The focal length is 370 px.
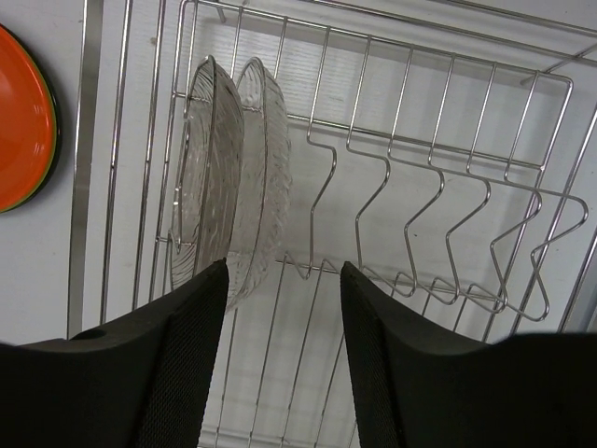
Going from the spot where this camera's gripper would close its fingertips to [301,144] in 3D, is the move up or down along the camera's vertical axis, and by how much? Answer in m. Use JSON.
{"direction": "up", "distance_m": 0.084}

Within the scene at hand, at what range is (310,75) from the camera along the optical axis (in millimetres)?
277

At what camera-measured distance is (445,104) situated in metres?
0.282

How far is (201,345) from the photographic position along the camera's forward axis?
108 millimetres

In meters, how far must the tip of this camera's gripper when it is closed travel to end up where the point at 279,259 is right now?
0.164

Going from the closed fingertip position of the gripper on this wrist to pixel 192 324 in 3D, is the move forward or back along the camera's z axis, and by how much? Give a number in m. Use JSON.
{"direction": "back", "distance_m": 0.050}

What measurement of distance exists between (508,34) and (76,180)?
0.352m

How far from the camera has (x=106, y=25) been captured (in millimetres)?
269

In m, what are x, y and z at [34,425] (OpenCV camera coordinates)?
(-0.033, 0.025, 0.045)

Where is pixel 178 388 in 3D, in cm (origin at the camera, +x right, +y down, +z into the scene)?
(-2.9, 3.9, 8.8)

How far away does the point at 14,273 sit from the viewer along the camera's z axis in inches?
12.51

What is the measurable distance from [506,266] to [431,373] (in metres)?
0.312

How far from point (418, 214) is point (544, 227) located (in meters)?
0.110

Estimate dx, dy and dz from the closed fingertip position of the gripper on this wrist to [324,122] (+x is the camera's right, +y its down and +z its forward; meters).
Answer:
(0.025, -0.096, 0.121)

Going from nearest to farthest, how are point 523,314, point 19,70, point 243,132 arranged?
point 243,132
point 19,70
point 523,314

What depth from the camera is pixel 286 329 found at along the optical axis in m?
0.331

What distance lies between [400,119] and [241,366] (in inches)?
10.15

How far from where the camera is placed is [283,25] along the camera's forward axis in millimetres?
267

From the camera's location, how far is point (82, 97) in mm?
268

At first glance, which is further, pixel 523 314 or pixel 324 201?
pixel 523 314

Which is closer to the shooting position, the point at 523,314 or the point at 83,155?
the point at 83,155

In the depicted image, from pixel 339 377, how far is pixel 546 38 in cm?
32.5

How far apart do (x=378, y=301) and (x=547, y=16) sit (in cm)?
29.0

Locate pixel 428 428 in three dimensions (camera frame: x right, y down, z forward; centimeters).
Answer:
(2.1, 3.2, 5.7)

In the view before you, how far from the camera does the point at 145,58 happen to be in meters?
0.274

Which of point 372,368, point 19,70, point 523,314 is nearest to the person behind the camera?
point 372,368

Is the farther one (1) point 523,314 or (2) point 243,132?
(1) point 523,314
